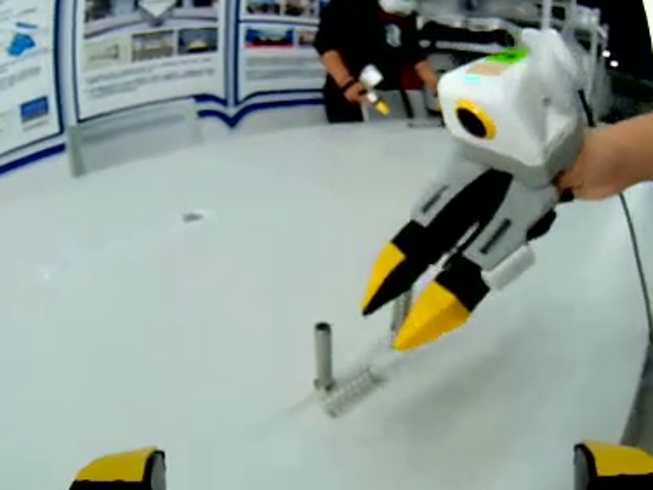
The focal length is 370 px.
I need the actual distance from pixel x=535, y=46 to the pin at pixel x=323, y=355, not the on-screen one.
232 mm
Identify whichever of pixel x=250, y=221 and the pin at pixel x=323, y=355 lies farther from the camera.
pixel x=250, y=221
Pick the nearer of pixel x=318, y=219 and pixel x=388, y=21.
pixel x=318, y=219
